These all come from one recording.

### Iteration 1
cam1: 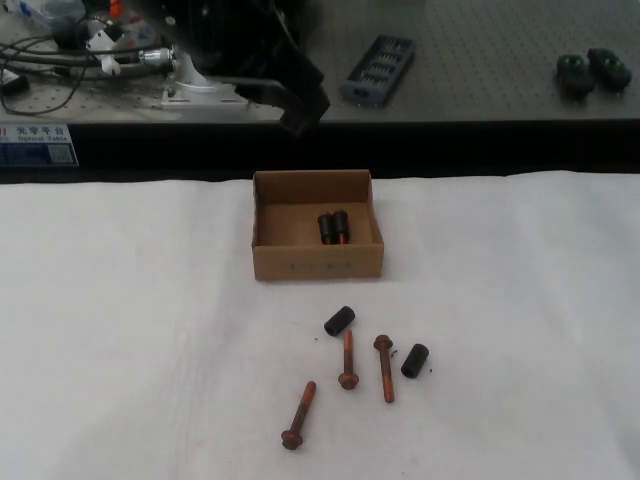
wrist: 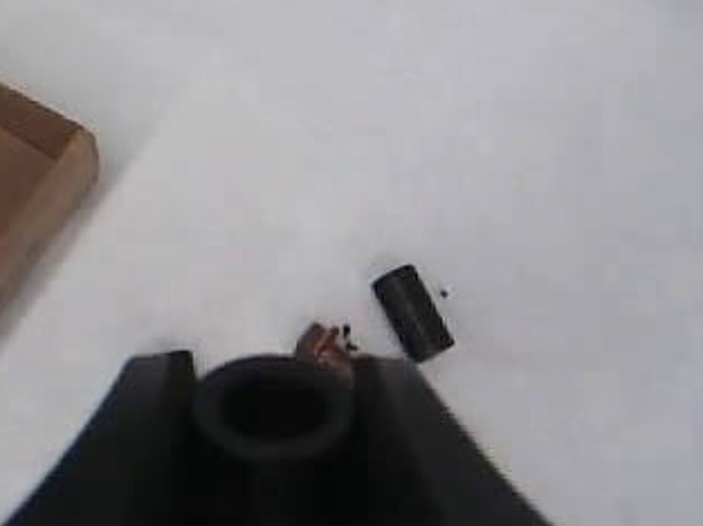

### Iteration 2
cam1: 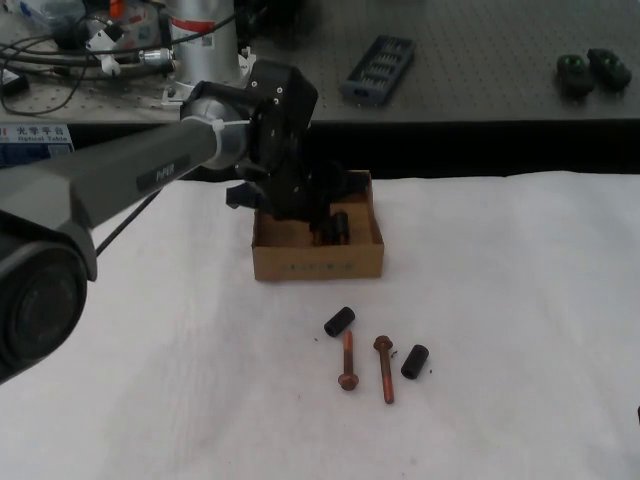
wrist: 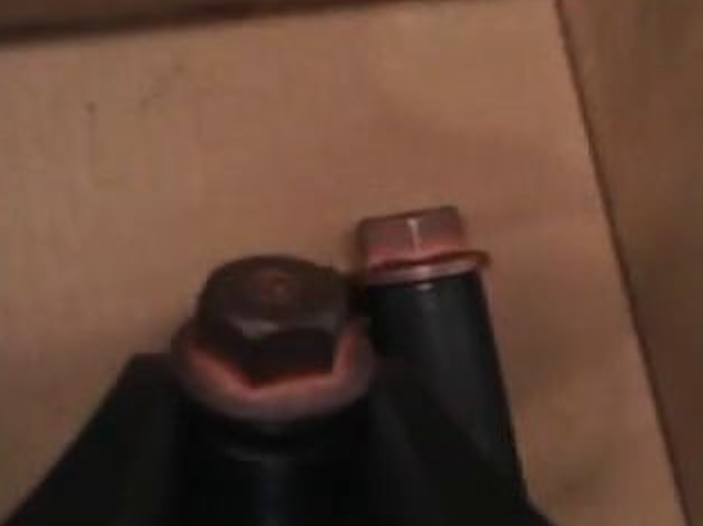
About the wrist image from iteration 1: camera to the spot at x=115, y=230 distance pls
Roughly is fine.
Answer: 41 centimeters
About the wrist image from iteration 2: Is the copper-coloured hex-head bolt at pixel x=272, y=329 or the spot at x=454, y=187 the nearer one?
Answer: the copper-coloured hex-head bolt at pixel x=272, y=329
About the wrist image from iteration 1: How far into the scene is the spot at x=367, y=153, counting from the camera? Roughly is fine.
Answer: 44 centimeters
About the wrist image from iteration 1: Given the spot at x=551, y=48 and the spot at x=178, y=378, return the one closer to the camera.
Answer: the spot at x=178, y=378
